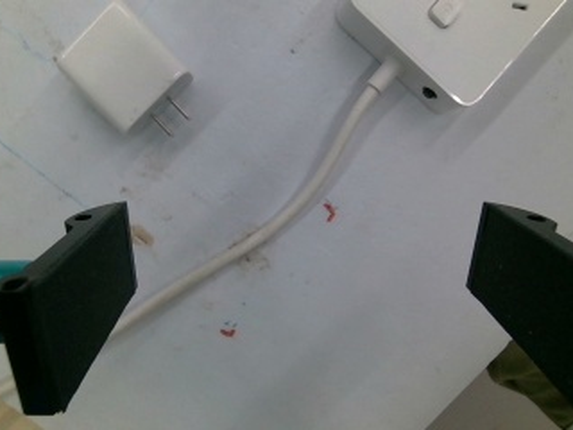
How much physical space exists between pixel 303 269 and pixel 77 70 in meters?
0.162

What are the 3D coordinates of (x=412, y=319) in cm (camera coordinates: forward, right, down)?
(24.9, 7.9, 6.6)

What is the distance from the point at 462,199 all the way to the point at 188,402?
213 millimetres

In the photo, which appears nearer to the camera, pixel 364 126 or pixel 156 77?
pixel 156 77

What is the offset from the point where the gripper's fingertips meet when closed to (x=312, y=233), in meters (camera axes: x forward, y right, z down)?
(0.121, 0.012, 0.004)

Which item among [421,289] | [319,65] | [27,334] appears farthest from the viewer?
[421,289]

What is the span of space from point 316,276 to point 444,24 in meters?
0.151

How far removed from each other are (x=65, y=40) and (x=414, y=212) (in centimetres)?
22.2

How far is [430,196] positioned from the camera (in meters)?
0.237

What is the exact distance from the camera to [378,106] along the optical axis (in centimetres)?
22.6

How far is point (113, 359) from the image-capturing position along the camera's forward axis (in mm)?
238

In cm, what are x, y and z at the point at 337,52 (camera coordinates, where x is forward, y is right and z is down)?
(21.9, 2.8, -9.1)

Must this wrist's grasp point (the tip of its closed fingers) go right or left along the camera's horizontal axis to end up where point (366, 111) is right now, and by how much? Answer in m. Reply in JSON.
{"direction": "right", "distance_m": 0.042}

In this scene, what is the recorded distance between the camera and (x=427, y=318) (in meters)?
0.249

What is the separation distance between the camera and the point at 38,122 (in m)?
0.212

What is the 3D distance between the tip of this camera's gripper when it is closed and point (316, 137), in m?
0.124

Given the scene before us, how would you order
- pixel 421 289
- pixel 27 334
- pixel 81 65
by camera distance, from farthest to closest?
1. pixel 421 289
2. pixel 81 65
3. pixel 27 334

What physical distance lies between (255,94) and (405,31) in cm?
8.3

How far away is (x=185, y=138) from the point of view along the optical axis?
0.723 feet

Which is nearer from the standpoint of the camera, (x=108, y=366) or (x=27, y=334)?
(x=27, y=334)

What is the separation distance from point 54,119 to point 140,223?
0.247 ft

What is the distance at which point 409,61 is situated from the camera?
198mm

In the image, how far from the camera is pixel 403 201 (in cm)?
23.6

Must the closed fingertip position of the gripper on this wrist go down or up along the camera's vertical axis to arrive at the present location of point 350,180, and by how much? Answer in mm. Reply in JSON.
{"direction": "up", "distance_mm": 28}

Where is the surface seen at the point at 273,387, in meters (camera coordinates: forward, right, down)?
(0.249, -0.009, 0.111)

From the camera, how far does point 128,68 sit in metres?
0.186

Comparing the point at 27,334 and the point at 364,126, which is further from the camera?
the point at 364,126
